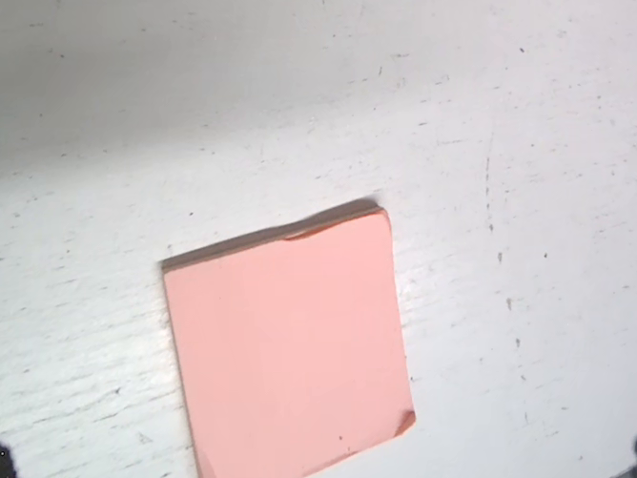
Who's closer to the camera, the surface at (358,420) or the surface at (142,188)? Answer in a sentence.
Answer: The closer one is the surface at (142,188).
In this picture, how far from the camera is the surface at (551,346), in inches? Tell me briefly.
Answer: Maybe 10.7 inches.
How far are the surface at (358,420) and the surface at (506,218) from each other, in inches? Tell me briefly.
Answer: Roughly 3.5 inches in a straight line.
